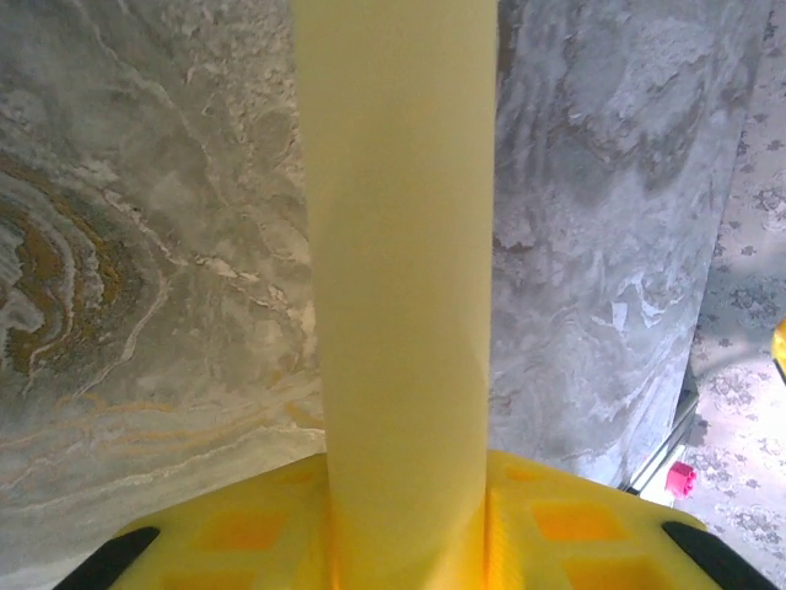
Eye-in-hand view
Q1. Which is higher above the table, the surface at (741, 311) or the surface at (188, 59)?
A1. the surface at (741, 311)

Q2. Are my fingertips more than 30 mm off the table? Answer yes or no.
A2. yes

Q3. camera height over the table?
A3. roughly 112 mm

